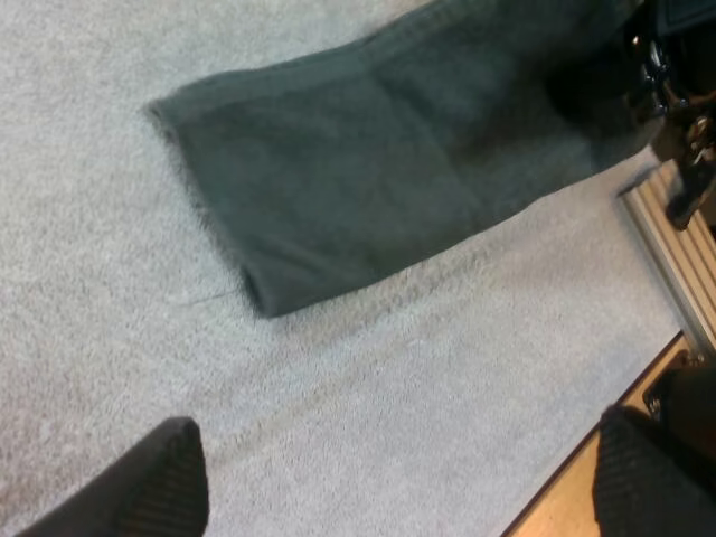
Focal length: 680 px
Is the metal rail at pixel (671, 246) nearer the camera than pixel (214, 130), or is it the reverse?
Pixel (214, 130).
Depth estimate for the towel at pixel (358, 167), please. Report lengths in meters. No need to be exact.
0.40 meters.
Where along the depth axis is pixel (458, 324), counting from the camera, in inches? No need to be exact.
17 inches.
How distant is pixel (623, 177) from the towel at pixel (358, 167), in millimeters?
269 millimeters.
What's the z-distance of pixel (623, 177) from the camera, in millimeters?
563 millimeters.
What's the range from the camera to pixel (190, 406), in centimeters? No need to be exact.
32 centimeters.
